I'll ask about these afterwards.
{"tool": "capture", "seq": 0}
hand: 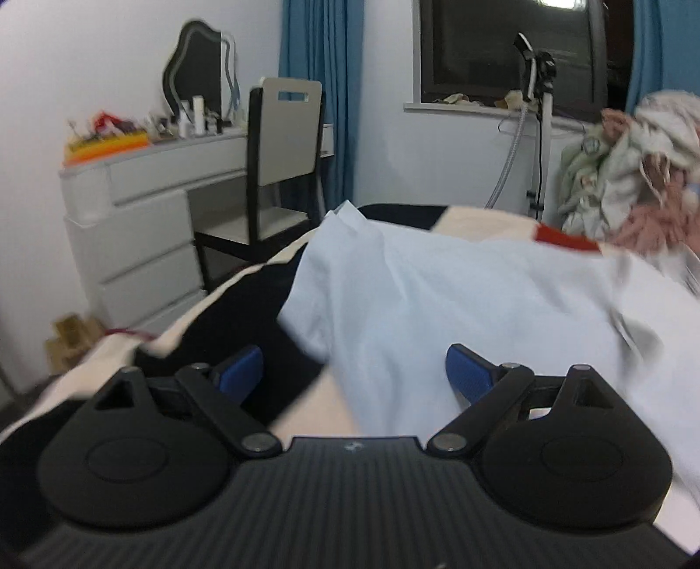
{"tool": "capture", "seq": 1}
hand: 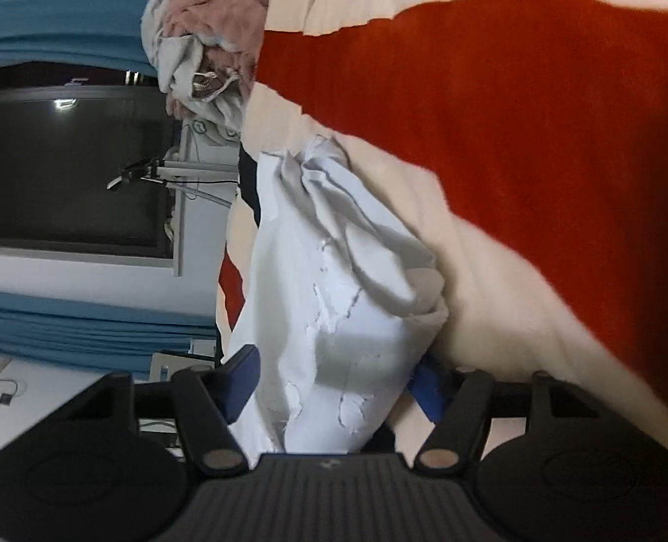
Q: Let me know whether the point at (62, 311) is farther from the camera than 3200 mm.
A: no
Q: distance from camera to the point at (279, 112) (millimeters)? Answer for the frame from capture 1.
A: 416 mm
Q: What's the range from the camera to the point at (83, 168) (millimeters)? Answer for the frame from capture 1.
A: 1563 mm
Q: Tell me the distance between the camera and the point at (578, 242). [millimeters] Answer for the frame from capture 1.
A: 82 mm
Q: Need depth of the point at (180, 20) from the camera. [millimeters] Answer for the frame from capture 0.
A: 903 mm
